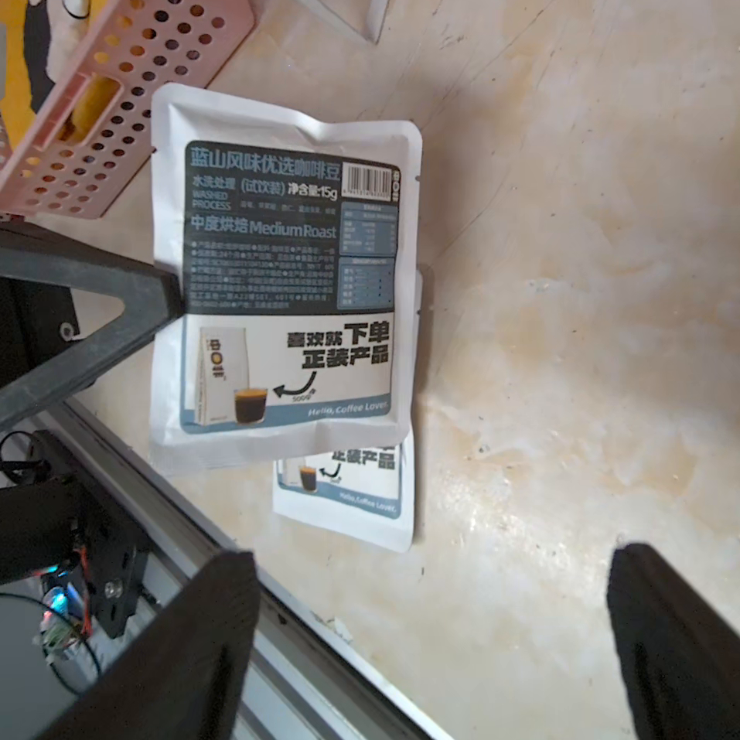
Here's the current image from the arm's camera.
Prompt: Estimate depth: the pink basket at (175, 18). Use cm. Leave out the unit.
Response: 32.9

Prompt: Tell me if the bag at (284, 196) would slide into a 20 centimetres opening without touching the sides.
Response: Yep.

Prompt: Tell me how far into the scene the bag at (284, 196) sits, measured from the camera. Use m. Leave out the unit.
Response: 0.189

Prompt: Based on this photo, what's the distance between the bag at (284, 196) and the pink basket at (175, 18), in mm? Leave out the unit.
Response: 219

